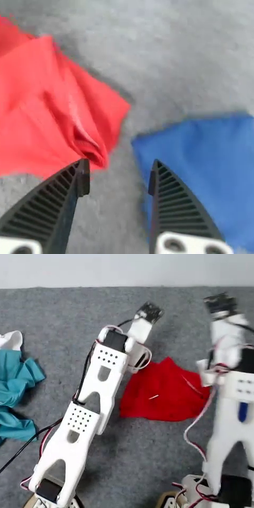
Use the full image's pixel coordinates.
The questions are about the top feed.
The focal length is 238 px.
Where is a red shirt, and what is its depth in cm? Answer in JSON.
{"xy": [23, 116], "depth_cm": 22.1}
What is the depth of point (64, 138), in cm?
22.4
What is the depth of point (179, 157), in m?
0.255
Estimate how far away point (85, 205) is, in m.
0.262
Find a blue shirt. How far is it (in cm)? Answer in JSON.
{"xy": [208, 163], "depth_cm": 25.9}
